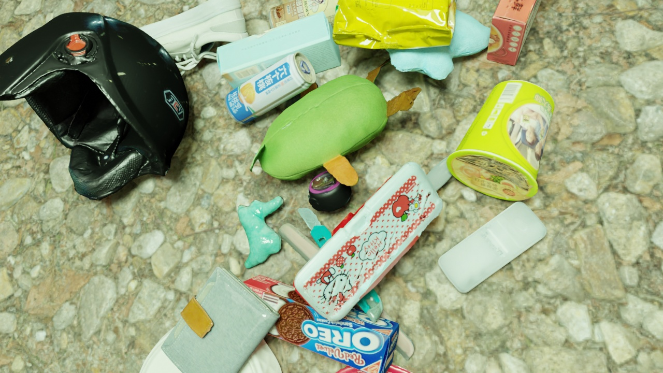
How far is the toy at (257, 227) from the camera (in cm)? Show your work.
Endpoints: (255, 200), (255, 266)
Real size ≈ 9.4 cm
Size in the image = 266 - 200 = 66 px
Focal length ≈ 480 px
Depth = focal length × real size / size in the image = 480 × 9.4 / 66 = 68.4 cm
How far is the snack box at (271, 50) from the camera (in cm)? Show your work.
Endpoints: (220, 73), (332, 36)
Real size ≈ 17.8 cm
Size in the image = √((332 - 220)² + (73 - 36)²) = 118 px
Depth = focal length × real size / size in the image = 480 × 17.8 / 118 = 72.4 cm
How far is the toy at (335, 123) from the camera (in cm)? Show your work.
Endpoints: (386, 60), (301, 177)
Real size ≈ 20.1 cm
Size in the image = √((386 - 301)² + (177 - 60)²) = 145 px
Depth = focal length × real size / size in the image = 480 × 20.1 / 145 = 66.5 cm
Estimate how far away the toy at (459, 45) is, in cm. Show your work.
Endpoints: (402, 72), (484, 25)
Real size ≈ 13.1 cm
Size in the image = √((484 - 402)² + (72 - 25)²) = 95 px
Depth = focal length × real size / size in the image = 480 × 13.1 / 95 = 66.2 cm
